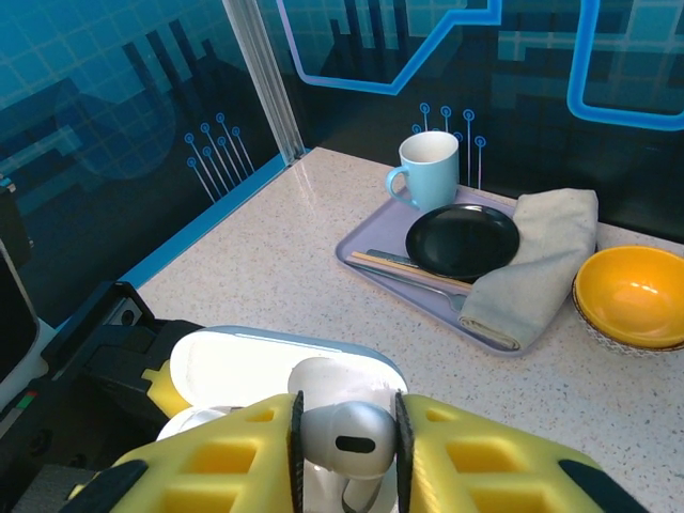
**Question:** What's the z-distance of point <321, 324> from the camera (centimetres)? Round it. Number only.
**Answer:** 55

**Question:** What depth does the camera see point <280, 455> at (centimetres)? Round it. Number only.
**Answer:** 6

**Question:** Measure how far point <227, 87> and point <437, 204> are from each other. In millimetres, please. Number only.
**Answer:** 454

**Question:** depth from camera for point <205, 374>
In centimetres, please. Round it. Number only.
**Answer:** 10

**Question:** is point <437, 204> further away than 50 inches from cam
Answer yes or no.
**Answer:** No.

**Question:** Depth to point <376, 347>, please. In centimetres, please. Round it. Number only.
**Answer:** 51

